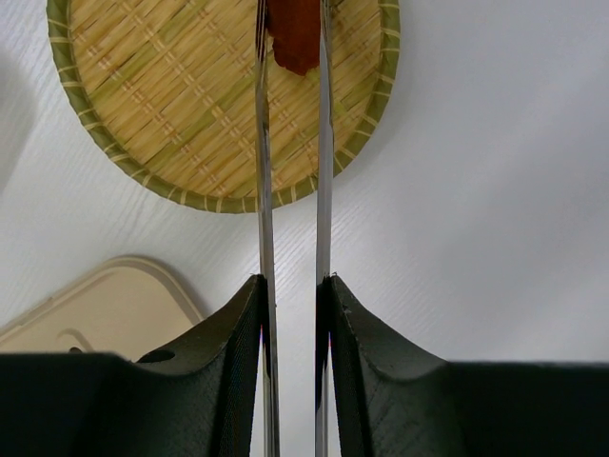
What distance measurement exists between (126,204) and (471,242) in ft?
0.746

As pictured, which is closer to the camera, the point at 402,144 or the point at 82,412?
the point at 82,412

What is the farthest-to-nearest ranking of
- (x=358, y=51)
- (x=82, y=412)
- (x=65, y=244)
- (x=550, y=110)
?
(x=65, y=244) > (x=550, y=110) > (x=358, y=51) > (x=82, y=412)

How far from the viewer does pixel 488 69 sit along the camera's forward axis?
213mm

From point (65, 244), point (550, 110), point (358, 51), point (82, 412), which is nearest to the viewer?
point (82, 412)

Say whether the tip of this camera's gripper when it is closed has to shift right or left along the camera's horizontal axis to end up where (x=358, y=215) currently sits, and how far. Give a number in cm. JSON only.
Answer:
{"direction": "right", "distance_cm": 3.9}

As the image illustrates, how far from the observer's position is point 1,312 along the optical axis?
263 mm

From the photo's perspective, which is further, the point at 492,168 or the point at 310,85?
the point at 492,168

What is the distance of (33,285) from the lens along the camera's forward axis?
0.256 m

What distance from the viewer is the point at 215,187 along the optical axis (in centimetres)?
21.8

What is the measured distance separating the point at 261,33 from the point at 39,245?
198 millimetres

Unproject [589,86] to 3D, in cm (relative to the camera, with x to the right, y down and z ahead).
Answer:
(16.7, -8.5, 21.6)

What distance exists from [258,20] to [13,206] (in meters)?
0.194

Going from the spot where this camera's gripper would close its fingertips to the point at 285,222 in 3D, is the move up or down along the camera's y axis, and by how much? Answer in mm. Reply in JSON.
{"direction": "up", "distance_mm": 26}

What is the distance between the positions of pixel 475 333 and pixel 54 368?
287mm

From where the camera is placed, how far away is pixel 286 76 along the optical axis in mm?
205

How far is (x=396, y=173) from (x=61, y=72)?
0.637 ft

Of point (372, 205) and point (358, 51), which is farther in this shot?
point (372, 205)

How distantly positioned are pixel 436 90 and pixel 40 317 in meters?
0.301

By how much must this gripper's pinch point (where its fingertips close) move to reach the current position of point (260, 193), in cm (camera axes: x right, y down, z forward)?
(-2.2, -4.2, 6.9)

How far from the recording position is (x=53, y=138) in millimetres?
224

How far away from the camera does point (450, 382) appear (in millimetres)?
33

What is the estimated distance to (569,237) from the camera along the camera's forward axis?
247 mm

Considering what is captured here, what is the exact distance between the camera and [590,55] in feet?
0.692

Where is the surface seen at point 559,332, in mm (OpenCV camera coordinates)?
(188, 74, 272)

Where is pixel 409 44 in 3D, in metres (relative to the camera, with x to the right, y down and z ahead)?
(0.059, -0.106, 0.209)

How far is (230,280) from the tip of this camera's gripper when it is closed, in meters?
0.118
